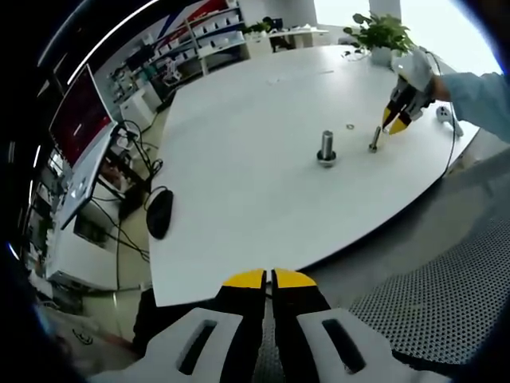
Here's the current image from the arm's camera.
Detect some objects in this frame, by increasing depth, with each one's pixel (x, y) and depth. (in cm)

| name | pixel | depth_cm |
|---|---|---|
| small metal bolt | [373, 145] | 28.1 |
| small metal bolt | [326, 156] | 28.3 |
| black computer mouse | [158, 212] | 30.1 |
| white cabinet | [135, 108] | 213.0 |

